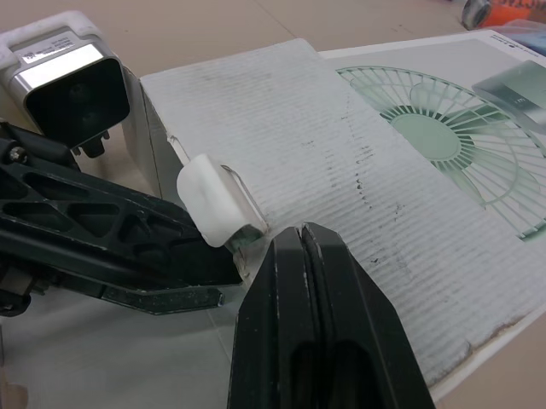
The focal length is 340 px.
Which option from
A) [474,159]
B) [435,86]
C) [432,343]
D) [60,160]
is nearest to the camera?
[432,343]

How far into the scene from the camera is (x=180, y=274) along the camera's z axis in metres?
0.097

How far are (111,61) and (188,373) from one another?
0.448ft

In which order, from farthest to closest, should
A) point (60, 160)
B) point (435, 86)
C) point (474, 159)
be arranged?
point (435, 86) → point (474, 159) → point (60, 160)

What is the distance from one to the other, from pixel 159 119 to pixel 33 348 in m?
0.115

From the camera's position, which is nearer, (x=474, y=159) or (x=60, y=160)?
(x=60, y=160)

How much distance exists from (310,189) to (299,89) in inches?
2.34

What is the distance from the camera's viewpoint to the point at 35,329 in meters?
0.151

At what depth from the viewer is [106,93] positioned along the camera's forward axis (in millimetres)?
143

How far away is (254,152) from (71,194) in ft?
0.196

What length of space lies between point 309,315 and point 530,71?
23.0 centimetres

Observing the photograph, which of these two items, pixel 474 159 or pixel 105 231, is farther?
pixel 474 159

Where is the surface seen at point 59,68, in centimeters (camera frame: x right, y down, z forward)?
(-8.1, -5.3, 12.6)

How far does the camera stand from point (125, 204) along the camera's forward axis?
0.097 metres

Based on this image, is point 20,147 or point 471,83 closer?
point 20,147

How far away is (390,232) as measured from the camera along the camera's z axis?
10.7 cm

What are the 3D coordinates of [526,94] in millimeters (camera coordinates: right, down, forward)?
(141, -63, 181)

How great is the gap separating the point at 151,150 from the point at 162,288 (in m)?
0.091

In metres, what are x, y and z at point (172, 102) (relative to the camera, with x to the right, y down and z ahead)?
(-0.039, -0.042, 0.131)

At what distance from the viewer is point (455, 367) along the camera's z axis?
83mm

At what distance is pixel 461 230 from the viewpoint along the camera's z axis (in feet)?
0.363

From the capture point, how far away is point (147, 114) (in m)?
0.142

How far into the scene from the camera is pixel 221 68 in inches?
5.89
